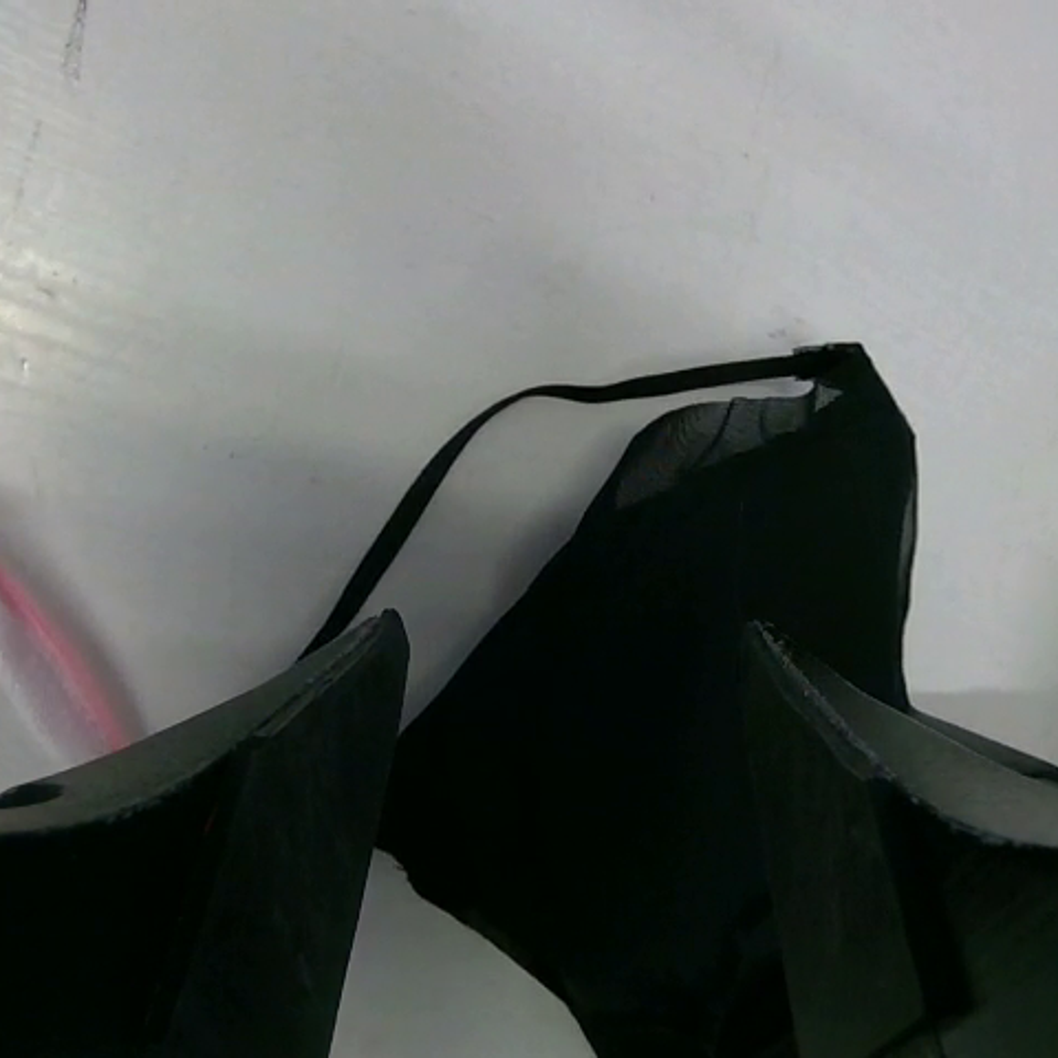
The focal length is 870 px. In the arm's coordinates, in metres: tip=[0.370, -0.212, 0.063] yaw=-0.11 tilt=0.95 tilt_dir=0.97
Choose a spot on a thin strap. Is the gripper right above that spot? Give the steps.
Thin strap: pixel (814, 362)
Where the gripper would land: (453, 598)
Error right in the image ≈ 0.101 m
Error up in the image ≈ 0.058 m
Image right, in the arm's axes = (cos(yaw), sin(yaw)) = (cos(-0.11), sin(-0.11)) = (0.994, -0.110)
Image up, in the arm's axes = (-sin(yaw), cos(yaw)) = (0.110, 0.994)
Move = error right × image right + error up × image up = 0.101 × (0.994, -0.110) + 0.058 × (0.110, 0.994) = (0.107, 0.047) m
Goal = tip + move = (0.370, -0.212) + (0.107, 0.047) = (0.477, -0.165) m
Length of the move = √(0.107² + 0.047²) = 0.117 m
Lined up (within 0.02 m)? 0.117 ≥ 0.02, so no
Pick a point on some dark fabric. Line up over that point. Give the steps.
Dark fabric: pixel (569, 805)
Where the gripper would land: (453, 598)
Error right in the image ≈ 0.023 m
Error up in the image ≈ -0.049 m
Image right, in the arm's axes = (cos(yaw), sin(yaw)) = (cos(-0.11), sin(-0.11)) = (0.994, -0.110)
Image up, in the arm's axes = (-sin(yaw), cos(yaw)) = (0.110, 0.994)
Move = error right × image right + error up × image up = 0.023 × (0.994, -0.110) + (-0.049) × (0.110, 0.994) = (0.017, -0.051) m
Goal = tip + move = (0.370, -0.212) + (0.017, -0.051) = (0.387, -0.263) m
Length of the move = √(0.017² + (-0.051)²) = 0.054 m
Lined up already (within 0.02 m)? 0.054 ≥ 0.02, so no
